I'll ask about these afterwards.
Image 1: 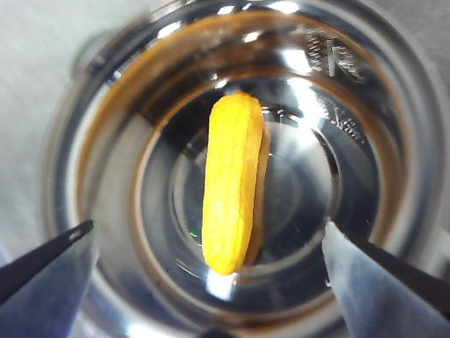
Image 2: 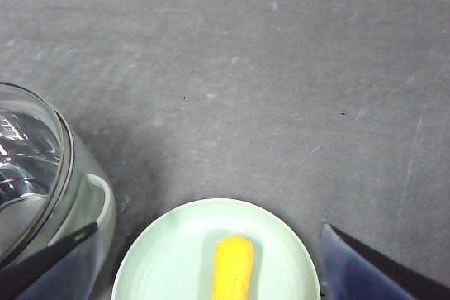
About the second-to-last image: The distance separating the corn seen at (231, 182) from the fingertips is 0.132 m.
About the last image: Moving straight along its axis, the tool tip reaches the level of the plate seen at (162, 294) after 0.192 m.
